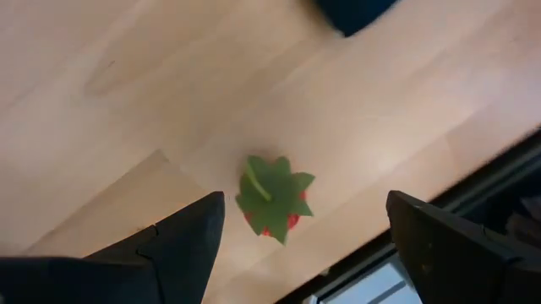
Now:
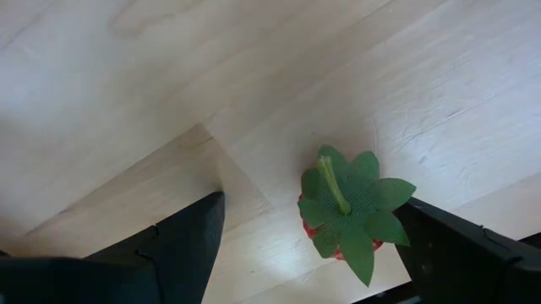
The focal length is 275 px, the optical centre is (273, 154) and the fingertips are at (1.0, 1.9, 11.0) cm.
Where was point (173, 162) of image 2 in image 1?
[141, 179]
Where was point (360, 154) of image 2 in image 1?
[277, 158]
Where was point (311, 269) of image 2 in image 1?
[262, 256]
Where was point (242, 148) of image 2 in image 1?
[191, 163]
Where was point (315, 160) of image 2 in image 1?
[245, 166]
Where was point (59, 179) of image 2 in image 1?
[51, 201]
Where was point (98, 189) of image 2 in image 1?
[84, 206]
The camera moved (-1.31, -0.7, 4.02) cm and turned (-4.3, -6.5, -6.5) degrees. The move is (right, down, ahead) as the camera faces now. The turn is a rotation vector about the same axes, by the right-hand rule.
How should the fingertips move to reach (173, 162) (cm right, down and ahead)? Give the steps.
Same point in image 1: (141, 179)
Lens distortion: small
With the camera's turn undone = (141, 179) rotated by (4.3, 6.5, 6.5) degrees = (177, 145)
Shift in y = 145 - 162 = -17 px
Pixels from centre = 145 - 154 = -9 px
Depth = (focal length * move down - pixels from centre * move ahead) / shift = (275 * (-0.7) - (-9) * 4.02) / (-17) = (-192.5 - (-36.18)) / (-17) = -156.32 / (-17) = 9.2 cm
Right of the camera = (x - centre x) * depth / focal length = (173 - 273) * 9.2 / 275 = -3.3 cm
Down from the camera = (y - centre y) * depth / focal length = (162 - 154) * 9.2 / 275 = 0.3 cm
From the fingertips = (right, down, depth) - fingertips = (-3.3, 0.3, 9.2) - (1.0, 1.9, 11.0) = (-4.3, -1.6, -1.8) cm
Is that point where the fingertips would close? no
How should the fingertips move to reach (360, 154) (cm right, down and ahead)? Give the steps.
Same point in image 1: (277, 158)
Lens distortion: small
With the camera's turn undone = (277, 158) rotated by (4.3, 6.5, 6.5) degrees = (309, 140)
Shift in x = 309 - 360 = -51 px
Pixels from centre = 309 - 273 = 36 px
Depth = (focal length * move right - pixels from centre * move ahead) / shift = (275 * (-1.31) - 36 * 4.02) / (-51) = (-360.25 - 144.72) / (-51) = -504.97 / (-51) = 9.9 cm
Right of the camera = (x - centre x) * depth / focal length = (360 - 273) * 9.9 / 275 = 3.1 cm
Down from the camera = (y - centre y) * depth / focal length = (154 - 154) * 9.9 / 275 = 0.0 cm
From the fingertips = (right, down, depth) - fingertips = (3.1, 0.0, 9.9) - (1.0, 1.9, 11.0) = (2.1, -1.9, -1.1) cm
Is that point where the fingertips would close? no
